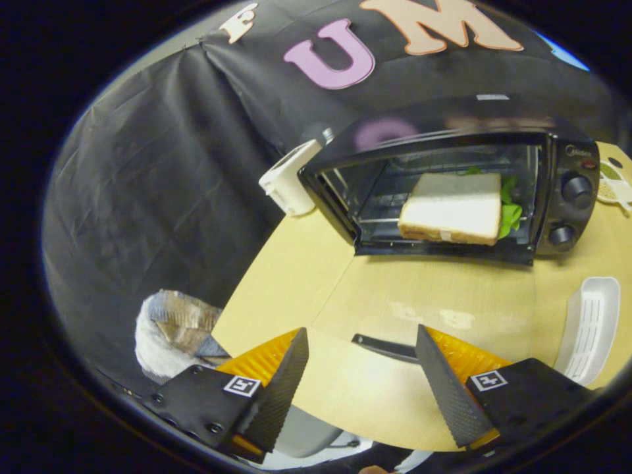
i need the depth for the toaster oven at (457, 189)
around 208 millimeters
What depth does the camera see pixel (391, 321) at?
around 248 millimeters
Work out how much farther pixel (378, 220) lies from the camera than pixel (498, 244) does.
around 119 millimeters
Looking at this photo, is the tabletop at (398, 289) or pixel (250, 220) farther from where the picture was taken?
pixel (250, 220)
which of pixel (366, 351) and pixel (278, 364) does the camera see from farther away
pixel (366, 351)
